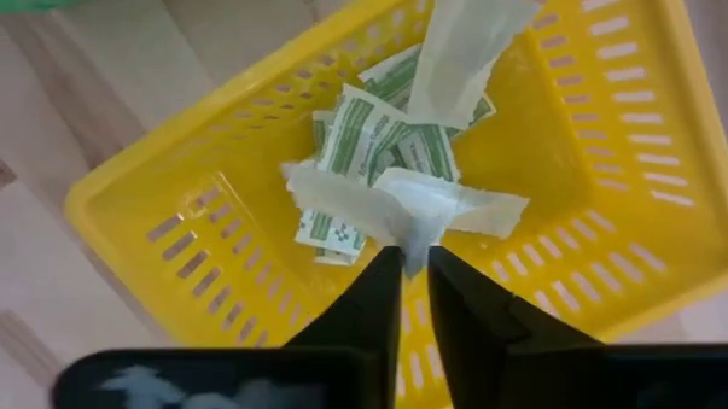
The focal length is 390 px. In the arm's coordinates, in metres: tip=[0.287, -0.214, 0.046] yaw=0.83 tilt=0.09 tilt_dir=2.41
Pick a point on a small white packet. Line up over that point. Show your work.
Small white packet: at (481, 13)
Where the gripper would land: (410, 213)
Error right in the picture ≈ 0.011 m
Error up in the picture ≈ 0.065 m
Picture right, in the arm's axes = (cos(yaw), sin(yaw)) = (cos(0.83), sin(0.83)) = (0.675, 0.738)
Picture up, in the arm's axes = (-sin(yaw), cos(yaw)) = (-0.738, 0.675)
Move = error right × picture right + error up × picture up = 0.011 × (0.675, 0.738) + 0.065 × (-0.738, 0.675) = (-0.041, 0.052) m
New position = tip + move = (0.287, -0.214) + (-0.041, 0.052) = (0.246, -0.162) m
Length of the move = √((-0.041)² + 0.052²) = 0.066 m
Already lined up (within 0.02 m)? 0.066 ≥ 0.02, so no
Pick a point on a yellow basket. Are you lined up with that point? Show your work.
Yellow basket: at (601, 144)
Where the gripper would land: (410, 213)
Error right in the picture ≈ 0.065 m
Error up in the picture ≈ 0.031 m
Picture right, in the arm's axes = (cos(yaw), sin(yaw)) = (cos(0.83), sin(0.83)) = (0.675, 0.738)
Picture up, in the arm's axes = (-sin(yaw), cos(yaw)) = (-0.738, 0.675)
Move = error right × picture right + error up × picture up = 0.065 × (0.675, 0.738) + 0.031 × (-0.738, 0.675) = (0.021, 0.069) m
New position = tip + move = (0.287, -0.214) + (0.021, 0.069) = (0.308, -0.145) m
Length of the move = √(0.021² + 0.069²) = 0.072 m
Lined up (within 0.02 m)? 0.072 ≥ 0.02, so no
